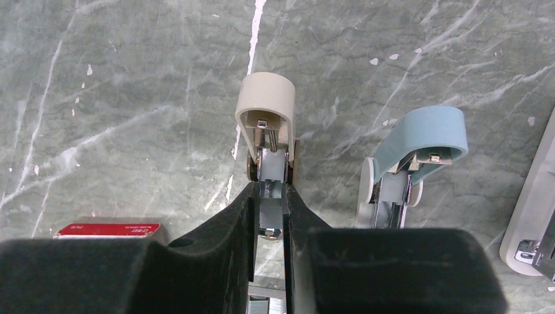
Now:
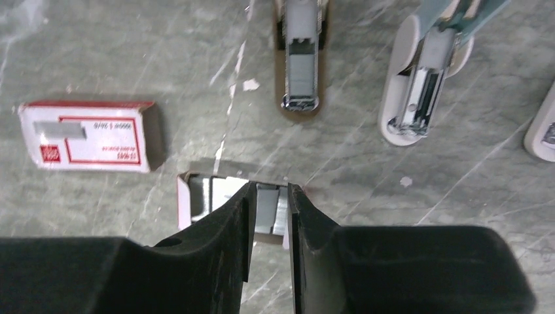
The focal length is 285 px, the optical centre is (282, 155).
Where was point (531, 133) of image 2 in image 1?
[504, 245]
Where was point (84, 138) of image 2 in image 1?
hidden
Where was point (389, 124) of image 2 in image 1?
hidden
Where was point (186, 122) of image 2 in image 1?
hidden
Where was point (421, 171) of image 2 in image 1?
hidden
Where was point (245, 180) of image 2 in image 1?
hidden
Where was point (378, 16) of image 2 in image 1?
[344, 151]
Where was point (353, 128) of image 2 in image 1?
hidden
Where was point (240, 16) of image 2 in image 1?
[227, 156]
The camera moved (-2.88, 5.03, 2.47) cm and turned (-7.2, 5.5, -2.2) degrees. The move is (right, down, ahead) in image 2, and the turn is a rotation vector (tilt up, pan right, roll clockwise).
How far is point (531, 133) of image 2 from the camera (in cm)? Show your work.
Match in image 1: (504, 245)
Lens distortion: small
With the camera's turn undone = (504, 245) rotated by (7.2, -5.5, 2.2) degrees = (455, 210)
Shift in y = 210 − 133 = 77 px
Pixels from centre = 210 − 155 = 55 px
Depth = (focal length × move down − pixels from centre × move ahead) / shift = (285 × 5.03 − 55 × 2.47) / 77 = (1433.55 − 135.85) / 77 = 1297.7 / 77 = 16.9 cm
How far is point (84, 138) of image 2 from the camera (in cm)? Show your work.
Match in image 1: hidden, so can't triangulate
Depth ≈ 15.6 cm
